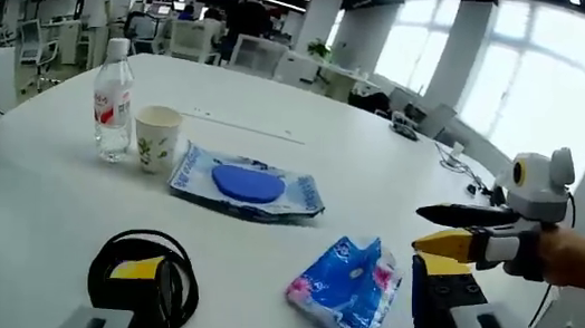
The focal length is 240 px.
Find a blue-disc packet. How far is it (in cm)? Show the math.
Pixel: (246, 189)
Edges: (175, 168), (323, 209)
Size in pixels = sqrt((323 - 175)^2 + (209 - 168)^2) = 154 px
Actual size ≈ 21.1 cm
Distance from the camera = focal length * actual size / size in pixels = 240 * 21.1 / 154 = 32.9 cm
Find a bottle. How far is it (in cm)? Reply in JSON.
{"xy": [111, 102], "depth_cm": 23.9}
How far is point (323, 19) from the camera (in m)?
4.933
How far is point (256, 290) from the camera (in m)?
0.211
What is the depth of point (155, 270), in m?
0.086
